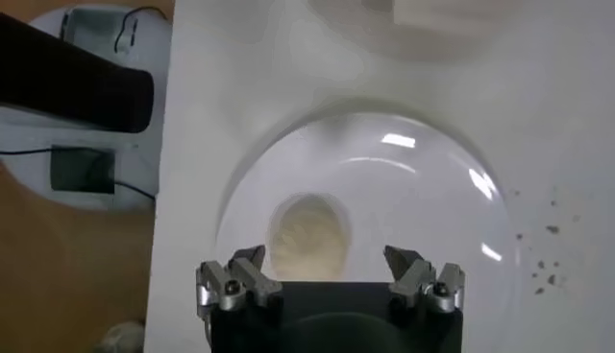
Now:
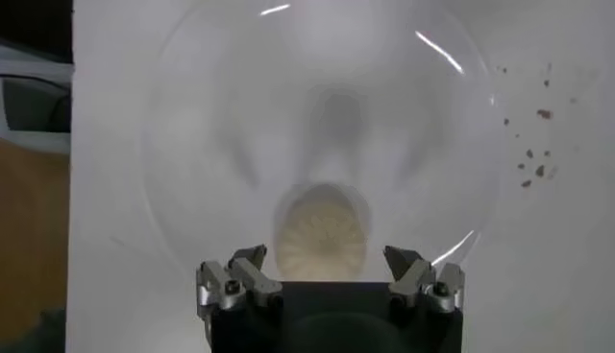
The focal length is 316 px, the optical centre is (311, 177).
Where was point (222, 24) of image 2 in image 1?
[284, 159]
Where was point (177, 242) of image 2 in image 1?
hidden
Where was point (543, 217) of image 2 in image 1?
[557, 321]
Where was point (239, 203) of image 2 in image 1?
hidden
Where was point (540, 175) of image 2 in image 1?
[552, 283]
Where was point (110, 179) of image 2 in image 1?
[182, 284]
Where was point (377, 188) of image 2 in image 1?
hidden
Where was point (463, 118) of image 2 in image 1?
[484, 236]
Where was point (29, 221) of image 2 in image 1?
[54, 270]
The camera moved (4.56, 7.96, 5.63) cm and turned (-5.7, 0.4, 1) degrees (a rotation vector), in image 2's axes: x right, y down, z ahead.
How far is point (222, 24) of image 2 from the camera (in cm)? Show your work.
Same point in image 1: (284, 159)
Lens distortion: small
Corrected for the turn = (284, 159) rotated by (5.7, -0.4, -1) degrees = (281, 128)
Disparity in y = 128 − 24 = 104 px
Pixels from centre = 128 − 177 = -49 px
Depth = (focal length × move down − pixels from centre × move ahead) / disparity = (316 × 7.96 − (-49) × 5.63) / 104 = (2515.36 − (-275.87)) / 104 = 2791.23 / 104 = 26.8 cm
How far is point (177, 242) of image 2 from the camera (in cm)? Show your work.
Same point in image 1: hidden, so can't triangulate
Depth ≈ 28.5 cm
